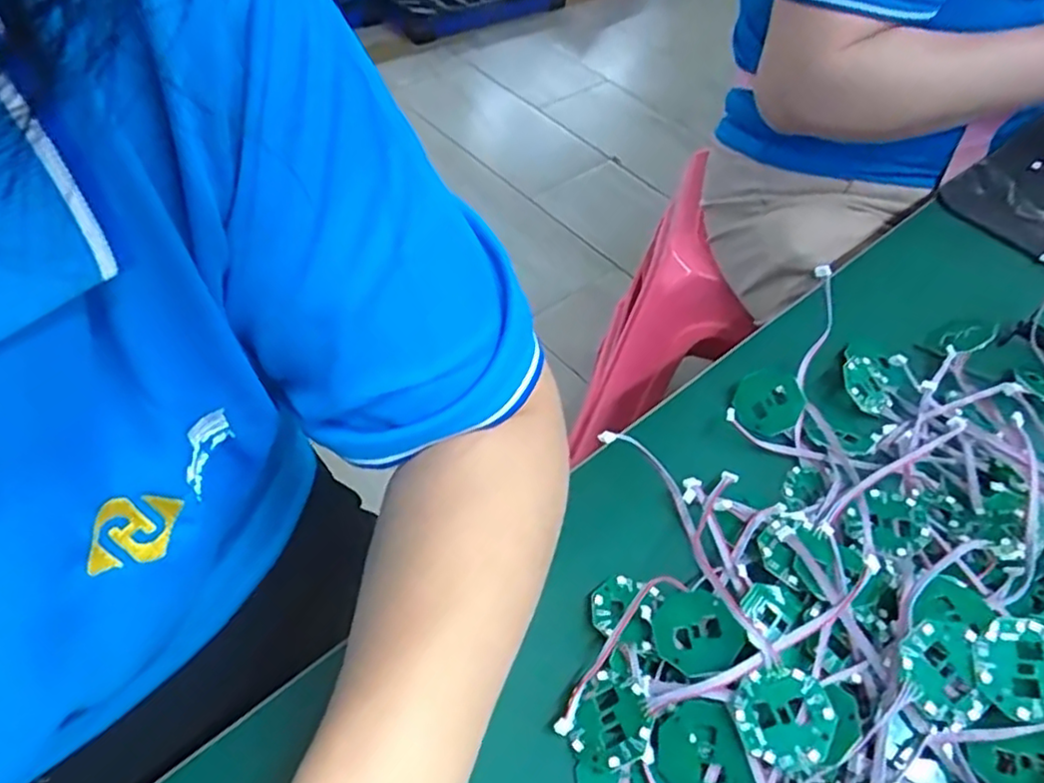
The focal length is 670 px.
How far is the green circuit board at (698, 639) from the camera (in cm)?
27.6
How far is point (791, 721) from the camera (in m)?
0.248
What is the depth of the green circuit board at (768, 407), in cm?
36.9
